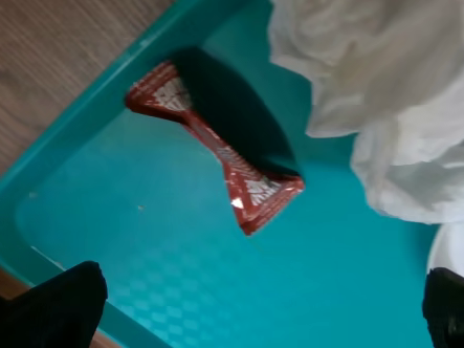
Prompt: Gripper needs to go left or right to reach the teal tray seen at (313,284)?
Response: Right

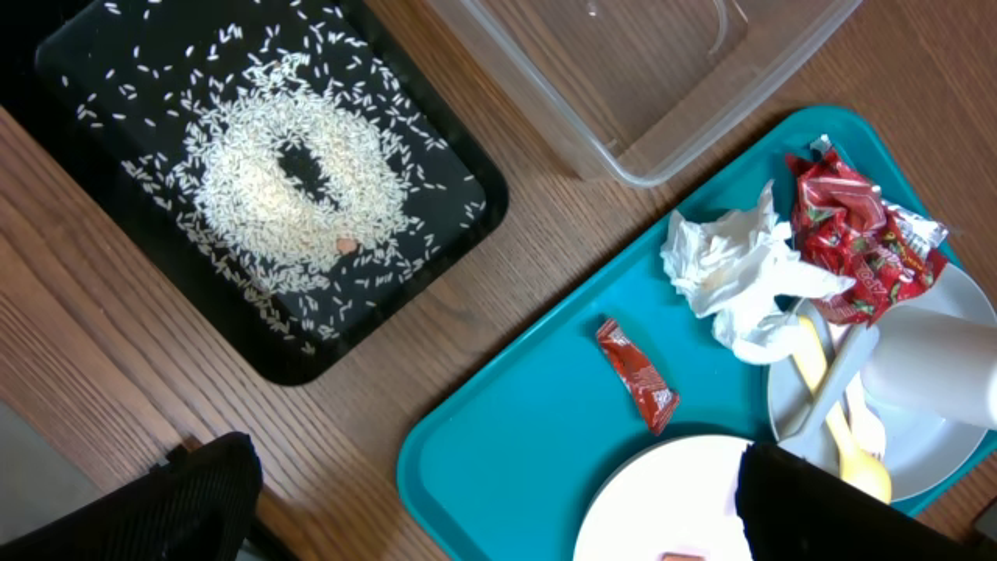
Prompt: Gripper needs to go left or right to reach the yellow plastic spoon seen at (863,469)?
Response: Right

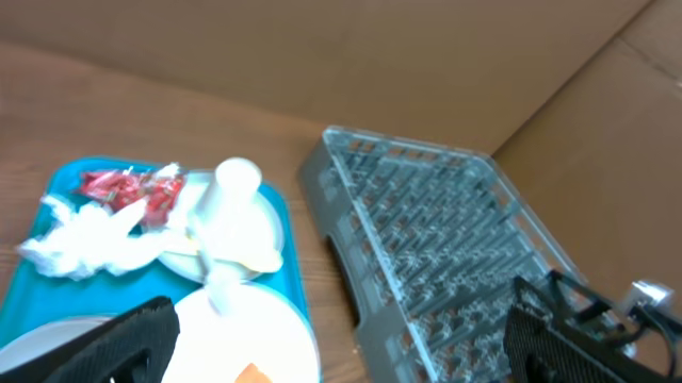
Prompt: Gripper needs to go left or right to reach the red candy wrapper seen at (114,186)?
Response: Left

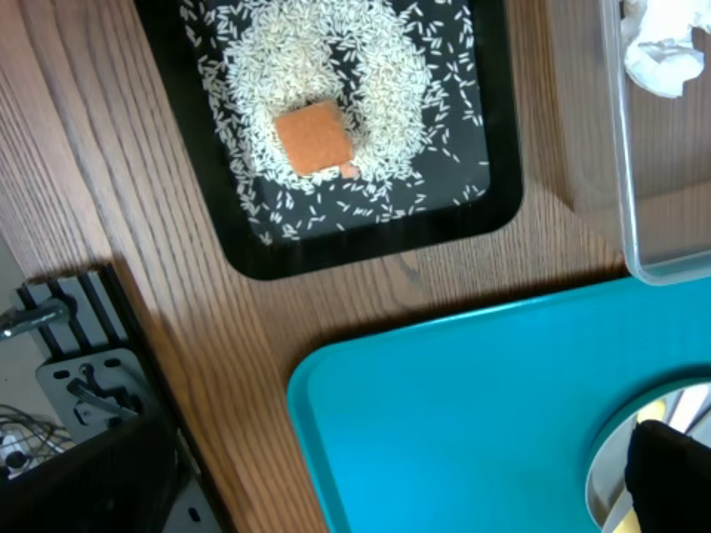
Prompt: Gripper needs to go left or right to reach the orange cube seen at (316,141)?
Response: Left

